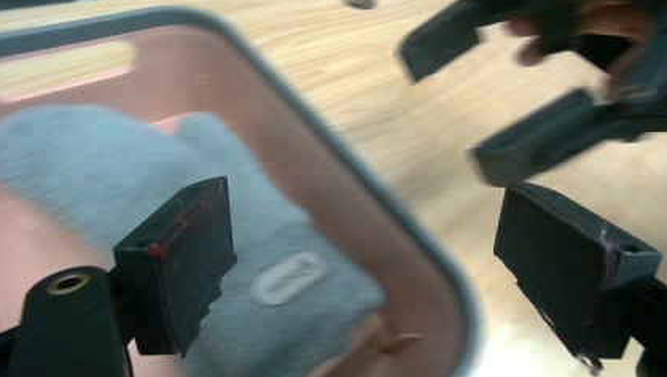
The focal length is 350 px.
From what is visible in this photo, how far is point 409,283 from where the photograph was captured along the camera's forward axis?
179mm

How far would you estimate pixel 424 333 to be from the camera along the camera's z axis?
17.4cm

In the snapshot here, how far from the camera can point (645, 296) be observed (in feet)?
0.212

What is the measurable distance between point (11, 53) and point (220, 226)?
20.4 cm

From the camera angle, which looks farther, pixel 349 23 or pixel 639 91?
pixel 349 23

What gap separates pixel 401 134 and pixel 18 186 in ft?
0.914

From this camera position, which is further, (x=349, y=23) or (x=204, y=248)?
(x=349, y=23)

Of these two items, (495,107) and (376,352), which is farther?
(495,107)

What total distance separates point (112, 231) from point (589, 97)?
19.0 centimetres

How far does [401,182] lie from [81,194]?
0.224 m

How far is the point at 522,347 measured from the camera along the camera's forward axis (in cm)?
23.5

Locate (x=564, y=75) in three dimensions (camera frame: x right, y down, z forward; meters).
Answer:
(0.314, -0.154, 0.466)

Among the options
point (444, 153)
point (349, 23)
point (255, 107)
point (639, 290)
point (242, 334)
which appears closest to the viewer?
point (639, 290)

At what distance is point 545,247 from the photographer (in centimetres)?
8.0

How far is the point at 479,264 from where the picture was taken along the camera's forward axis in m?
0.266

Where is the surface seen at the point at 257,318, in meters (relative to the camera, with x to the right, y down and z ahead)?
(-0.031, 0.053, 0.140)

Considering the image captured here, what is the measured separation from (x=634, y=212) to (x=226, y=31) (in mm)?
405

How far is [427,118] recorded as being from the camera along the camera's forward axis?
0.354m

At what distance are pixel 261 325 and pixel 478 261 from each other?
0.191m

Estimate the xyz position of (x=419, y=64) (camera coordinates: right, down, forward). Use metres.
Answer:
(0.044, -0.063, 0.176)

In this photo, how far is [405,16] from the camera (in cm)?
46.8

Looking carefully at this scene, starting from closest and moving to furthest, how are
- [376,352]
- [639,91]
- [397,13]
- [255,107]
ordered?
[639,91]
[376,352]
[255,107]
[397,13]

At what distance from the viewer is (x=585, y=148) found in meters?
0.117
